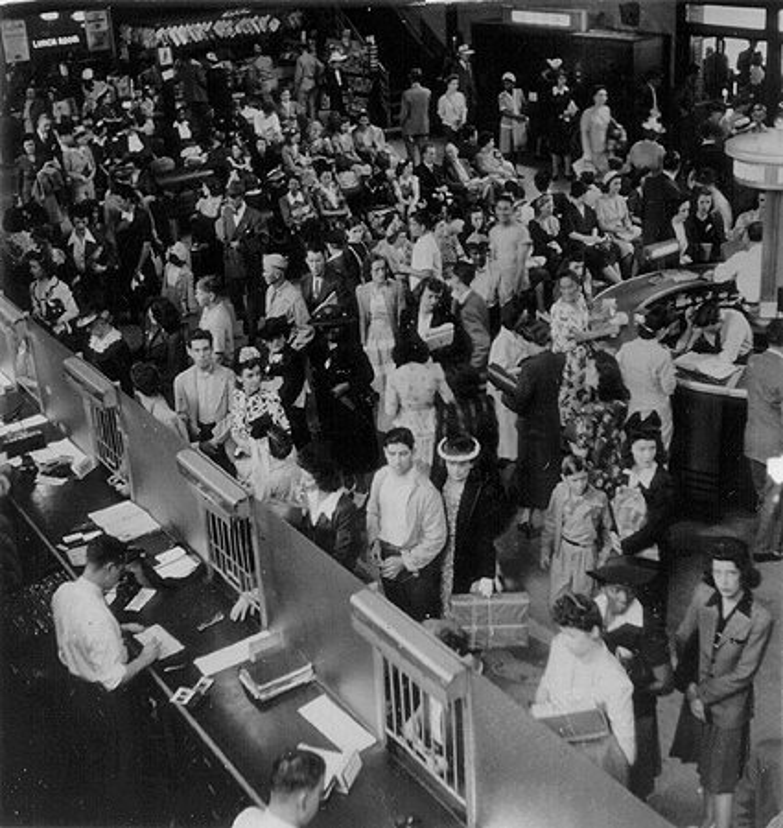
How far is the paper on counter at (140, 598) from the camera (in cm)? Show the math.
Edge pixels: (123, 609), (156, 590)
Real size ≈ 15.9 cm
Apparent size = √((156 − 123)² + (609 − 590)²) = 38 px
Focal length ≈ 1230 px
Depth = focal length × real size / apparent size = 1230 × 15.9 / 38 = 514.7 cm
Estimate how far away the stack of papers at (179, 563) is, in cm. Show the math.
Edge pixels: (153, 566), (198, 566)
Real size ≈ 19.3 cm
Apparent size = 198 − 153 = 45 px
Depth = focal length × real size / apparent size = 1230 × 19.3 / 45 = 527.5 cm
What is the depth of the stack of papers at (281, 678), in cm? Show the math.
Edge pixels: (243, 688), (307, 659)
Real size ≈ 25.1 cm
Apparent size = √((307 − 243)² + (688 − 659)²) = 70 px
Depth = focal length × real size / apparent size = 1230 × 25.1 / 70 = 441.0 cm
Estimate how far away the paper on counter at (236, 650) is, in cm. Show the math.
Edge pixels: (194, 664), (270, 633)
Real size ≈ 30.9 cm
Apparent size = √((270 − 194)² + (664 − 633)²) = 82 px
Depth = focal length × real size / apparent size = 1230 × 30.9 / 82 = 463.5 cm
